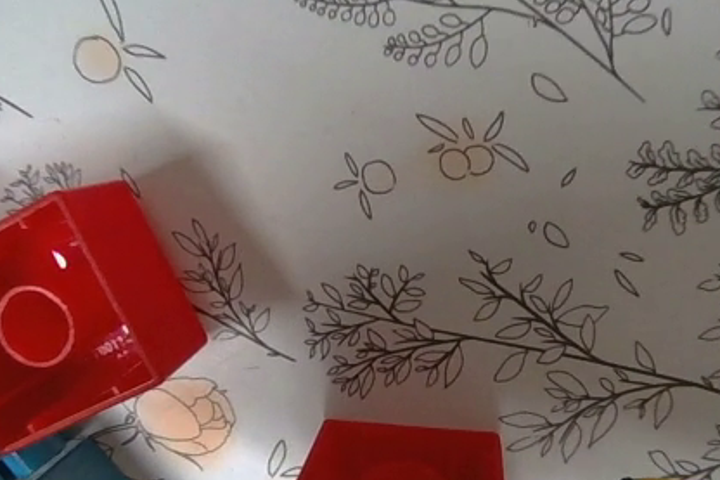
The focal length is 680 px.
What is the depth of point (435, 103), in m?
0.110
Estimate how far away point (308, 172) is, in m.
0.114
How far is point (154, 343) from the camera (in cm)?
10.3
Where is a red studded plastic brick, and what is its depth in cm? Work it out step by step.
Pixel: (54, 316)
Edge pixels: (5, 220), (107, 405)
Span in the image = √((107 - 5)² + (405 - 220)²) = 211 px
Physical span ≈ 3.1 cm
Distance = focal length × physical span / span in the image = 680 × 3.1 / 211 = 10.0 cm
